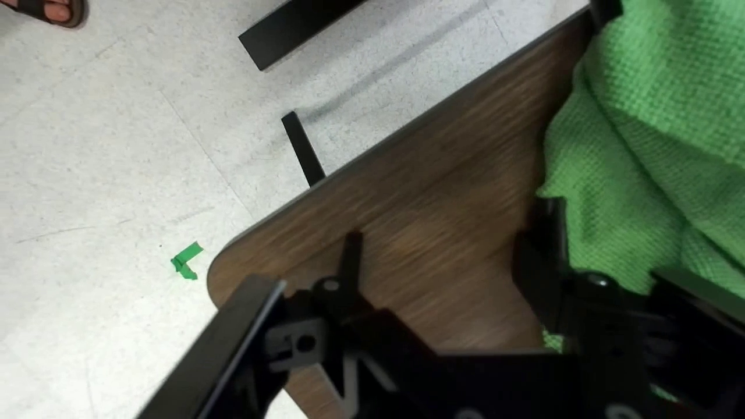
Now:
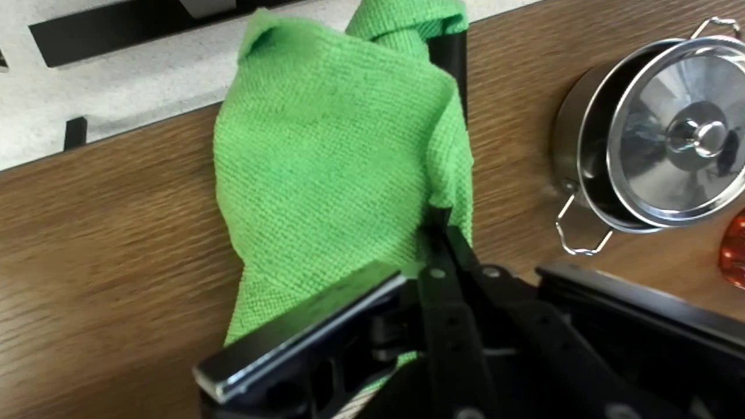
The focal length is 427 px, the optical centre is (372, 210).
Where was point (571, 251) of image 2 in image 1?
out of view
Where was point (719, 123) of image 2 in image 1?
out of view
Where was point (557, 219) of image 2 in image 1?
out of view
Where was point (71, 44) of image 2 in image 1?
[279, 48]
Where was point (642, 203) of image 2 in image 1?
out of view
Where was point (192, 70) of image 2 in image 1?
[384, 41]
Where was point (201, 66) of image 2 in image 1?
[391, 35]
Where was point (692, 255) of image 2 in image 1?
out of view
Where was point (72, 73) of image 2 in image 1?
[282, 76]
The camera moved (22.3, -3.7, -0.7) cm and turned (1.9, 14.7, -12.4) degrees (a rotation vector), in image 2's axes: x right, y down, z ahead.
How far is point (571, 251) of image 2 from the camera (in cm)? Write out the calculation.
Match in image 1: out of view, so can't triangulate
Depth ≈ 25.4 cm
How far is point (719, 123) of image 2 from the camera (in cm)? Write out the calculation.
Match in image 1: out of view, so can't triangulate
Depth ≈ 20.9 cm
